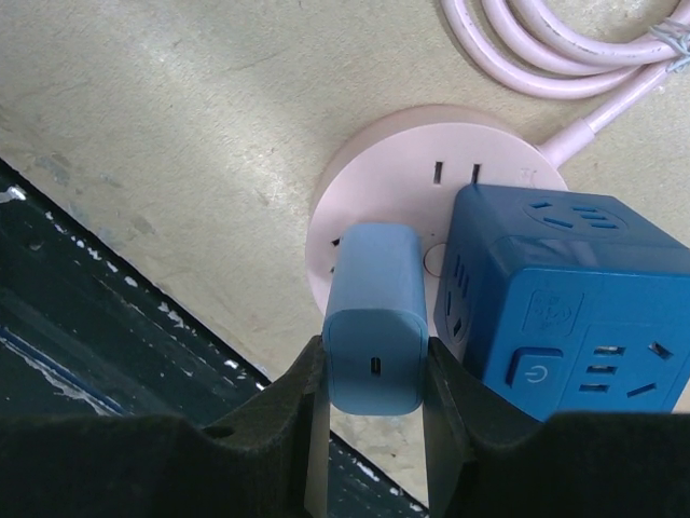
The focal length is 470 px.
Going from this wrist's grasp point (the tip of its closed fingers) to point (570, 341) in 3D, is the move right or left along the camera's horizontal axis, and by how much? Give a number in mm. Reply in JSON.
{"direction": "right", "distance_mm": 45}

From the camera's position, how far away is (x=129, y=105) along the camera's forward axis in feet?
0.572

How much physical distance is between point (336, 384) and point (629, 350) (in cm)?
7.7

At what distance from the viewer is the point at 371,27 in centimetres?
16.0

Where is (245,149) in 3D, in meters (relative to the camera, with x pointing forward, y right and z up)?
(0.181, -0.037, 0.041)

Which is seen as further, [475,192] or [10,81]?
[10,81]

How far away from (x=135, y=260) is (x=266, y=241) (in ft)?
0.184

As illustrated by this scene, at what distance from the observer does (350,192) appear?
0.158 metres

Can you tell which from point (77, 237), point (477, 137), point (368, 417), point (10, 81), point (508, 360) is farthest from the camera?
point (368, 417)

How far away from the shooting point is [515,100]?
16.9 cm

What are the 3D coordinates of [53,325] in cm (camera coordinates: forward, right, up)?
(21.4, -12.7, -2.9)

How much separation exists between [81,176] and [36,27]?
5.1cm

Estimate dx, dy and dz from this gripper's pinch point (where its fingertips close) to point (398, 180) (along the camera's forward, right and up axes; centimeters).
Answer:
(0.8, 0.7, 5.4)

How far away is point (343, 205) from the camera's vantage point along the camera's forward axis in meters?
0.160

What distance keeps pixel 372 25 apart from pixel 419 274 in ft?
0.291

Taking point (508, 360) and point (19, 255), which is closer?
point (508, 360)

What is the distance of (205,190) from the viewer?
189 mm

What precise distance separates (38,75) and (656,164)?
0.233 metres

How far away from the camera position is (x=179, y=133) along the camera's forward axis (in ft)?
0.586

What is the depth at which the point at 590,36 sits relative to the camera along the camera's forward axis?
159mm

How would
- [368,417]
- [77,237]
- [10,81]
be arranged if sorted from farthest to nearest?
[368,417] > [77,237] > [10,81]

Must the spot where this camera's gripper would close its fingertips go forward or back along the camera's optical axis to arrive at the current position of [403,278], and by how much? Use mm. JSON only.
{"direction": "back", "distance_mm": 19}

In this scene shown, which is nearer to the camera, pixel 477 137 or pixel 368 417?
pixel 477 137

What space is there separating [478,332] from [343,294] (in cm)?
3.7

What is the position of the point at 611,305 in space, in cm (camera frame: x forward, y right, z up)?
(10.7, 6.4, -1.1)

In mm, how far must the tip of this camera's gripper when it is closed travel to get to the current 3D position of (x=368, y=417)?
113

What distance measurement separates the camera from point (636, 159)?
179mm
